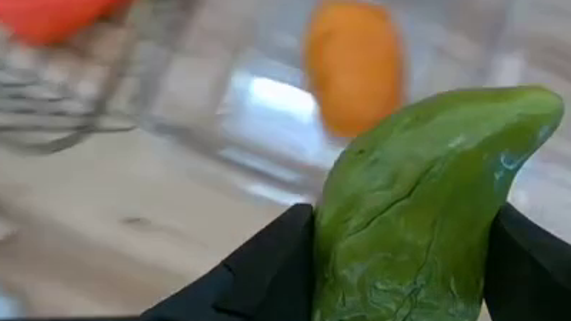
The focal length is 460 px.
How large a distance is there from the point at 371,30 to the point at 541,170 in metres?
0.163

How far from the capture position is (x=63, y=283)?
321 mm

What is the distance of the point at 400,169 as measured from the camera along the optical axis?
8.6 cm

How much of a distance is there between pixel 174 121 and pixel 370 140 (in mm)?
249

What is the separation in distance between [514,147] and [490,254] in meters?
0.022

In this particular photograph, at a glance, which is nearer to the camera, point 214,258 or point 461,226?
point 461,226

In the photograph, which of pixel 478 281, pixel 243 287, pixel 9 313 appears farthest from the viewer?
pixel 9 313

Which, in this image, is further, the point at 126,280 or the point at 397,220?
the point at 126,280

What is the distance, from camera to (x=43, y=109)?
0.330 m

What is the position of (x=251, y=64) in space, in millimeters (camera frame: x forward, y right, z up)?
(325, -22, 66)

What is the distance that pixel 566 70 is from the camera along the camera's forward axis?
0.313 meters

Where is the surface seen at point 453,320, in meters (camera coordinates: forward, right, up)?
(0.094, 0.035, -0.034)

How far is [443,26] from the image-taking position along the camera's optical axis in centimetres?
32.0

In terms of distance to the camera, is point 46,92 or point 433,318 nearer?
point 433,318

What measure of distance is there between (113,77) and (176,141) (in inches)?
2.41

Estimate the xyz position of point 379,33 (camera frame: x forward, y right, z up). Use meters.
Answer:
(0.265, 0.055, 0.075)

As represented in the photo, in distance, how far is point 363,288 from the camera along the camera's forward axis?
9.1 centimetres

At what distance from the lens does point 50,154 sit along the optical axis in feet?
1.075

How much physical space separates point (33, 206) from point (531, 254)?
1.067 ft

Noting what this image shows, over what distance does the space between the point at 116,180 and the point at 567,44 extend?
334 millimetres

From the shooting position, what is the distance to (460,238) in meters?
0.088

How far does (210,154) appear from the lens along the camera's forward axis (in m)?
0.322

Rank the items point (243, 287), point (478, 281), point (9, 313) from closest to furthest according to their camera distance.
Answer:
1. point (243, 287)
2. point (478, 281)
3. point (9, 313)
